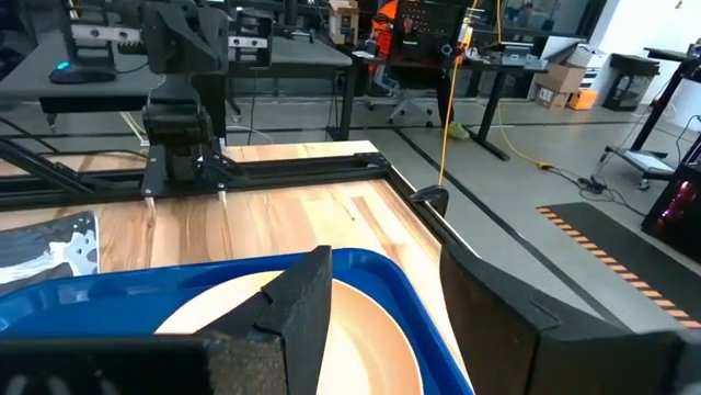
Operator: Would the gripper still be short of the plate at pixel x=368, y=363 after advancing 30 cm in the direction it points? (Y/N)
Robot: N
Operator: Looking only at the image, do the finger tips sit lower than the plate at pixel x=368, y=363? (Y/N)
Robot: N
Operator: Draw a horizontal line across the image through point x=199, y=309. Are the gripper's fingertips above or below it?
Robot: above
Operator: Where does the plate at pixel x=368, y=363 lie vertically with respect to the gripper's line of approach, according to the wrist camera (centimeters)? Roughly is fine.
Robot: down 23
